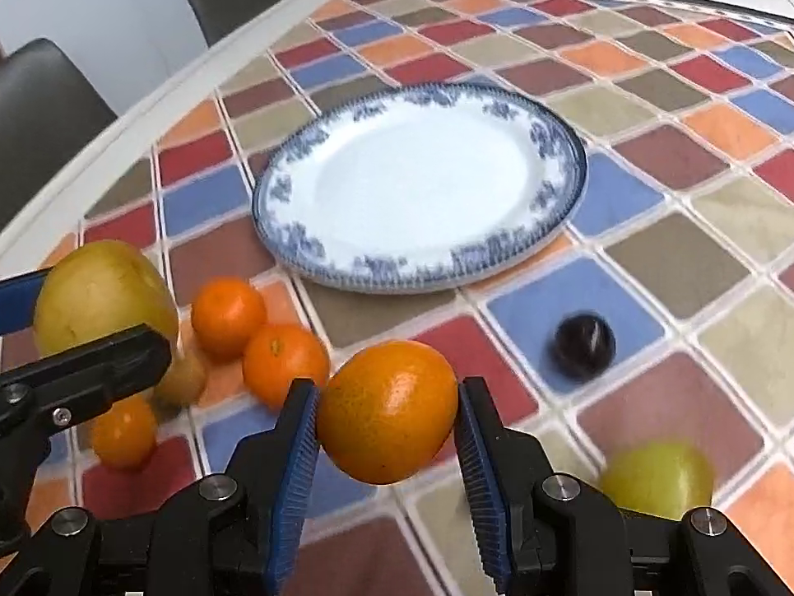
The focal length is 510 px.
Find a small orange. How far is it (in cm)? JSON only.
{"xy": [386, 415], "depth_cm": 10.3}
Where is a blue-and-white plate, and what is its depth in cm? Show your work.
Location: (431, 184)
Endpoints: (252, 215), (585, 161)
Size in the image = sqrt((585 - 252)**2 + (215 - 161)**2) = 337 px
True size ~ 21.3 cm
Distance = focal length * true size / size in the image = 510 * 21.3 / 337 = 32.2 cm
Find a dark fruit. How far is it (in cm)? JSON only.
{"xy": [582, 341], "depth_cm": 20.2}
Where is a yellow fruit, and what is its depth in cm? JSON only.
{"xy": [102, 288], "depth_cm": 13.2}
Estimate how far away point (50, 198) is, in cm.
43.2
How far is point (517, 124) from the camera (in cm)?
34.8
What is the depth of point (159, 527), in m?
0.065
